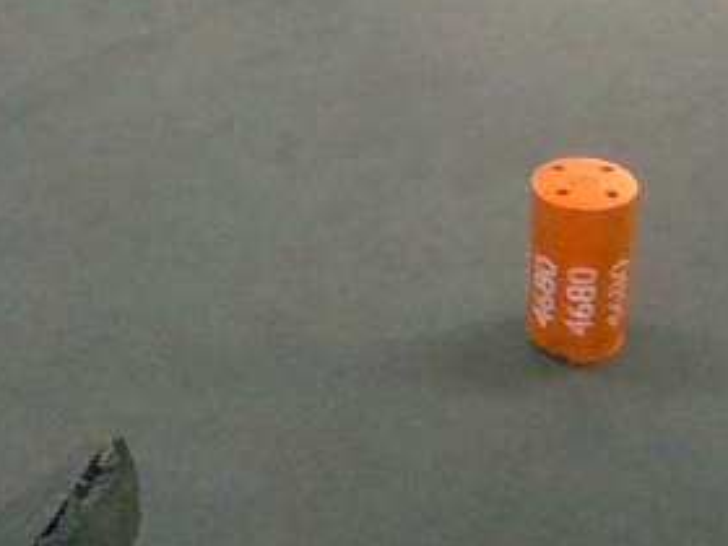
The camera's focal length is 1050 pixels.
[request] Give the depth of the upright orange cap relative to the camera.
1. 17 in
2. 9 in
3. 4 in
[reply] 1
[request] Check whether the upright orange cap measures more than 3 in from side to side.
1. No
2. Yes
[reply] 1
